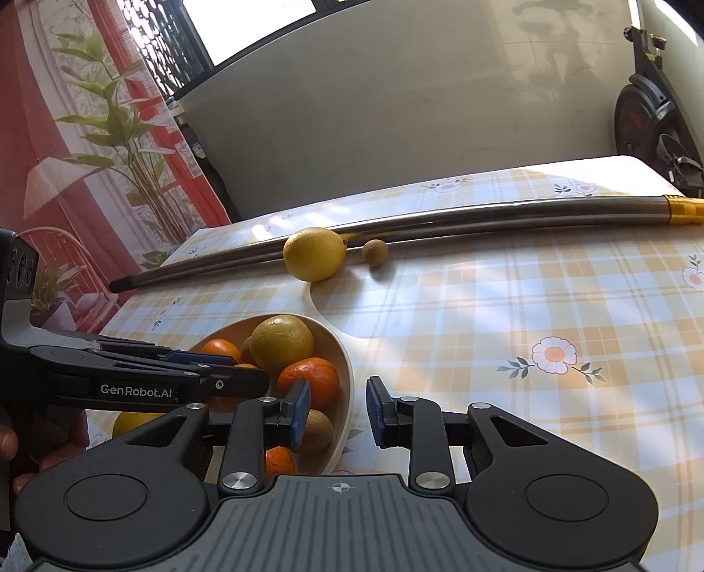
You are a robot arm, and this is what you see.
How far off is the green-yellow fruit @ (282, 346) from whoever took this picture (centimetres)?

Around 22.2 cm

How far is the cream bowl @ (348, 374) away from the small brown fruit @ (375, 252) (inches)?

Around 5.9 in

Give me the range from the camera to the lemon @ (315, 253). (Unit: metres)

Around 0.312 m

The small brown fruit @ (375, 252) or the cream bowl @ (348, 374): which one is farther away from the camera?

The small brown fruit

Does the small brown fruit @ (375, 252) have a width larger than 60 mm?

No

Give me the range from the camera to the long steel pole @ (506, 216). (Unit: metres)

Around 0.274 m

